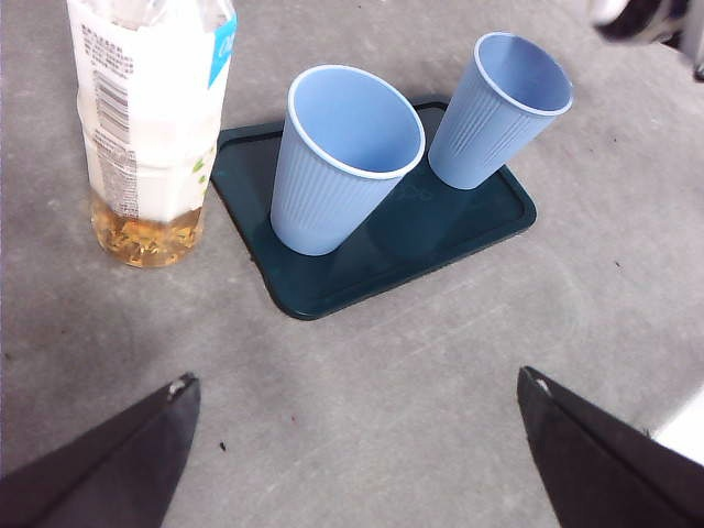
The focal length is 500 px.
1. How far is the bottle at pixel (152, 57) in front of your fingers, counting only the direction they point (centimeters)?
9.7 centimeters
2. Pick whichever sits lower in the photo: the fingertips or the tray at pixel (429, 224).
The fingertips
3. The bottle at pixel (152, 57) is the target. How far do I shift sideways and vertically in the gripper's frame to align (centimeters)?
Left by 7.8 centimeters, up by 7.8 centimeters
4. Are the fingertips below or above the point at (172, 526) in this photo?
Above
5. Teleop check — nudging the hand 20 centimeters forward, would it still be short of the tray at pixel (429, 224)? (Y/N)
Y
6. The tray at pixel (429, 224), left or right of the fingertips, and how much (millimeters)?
Right by 58 millimeters
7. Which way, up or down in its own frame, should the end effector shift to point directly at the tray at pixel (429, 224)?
Down
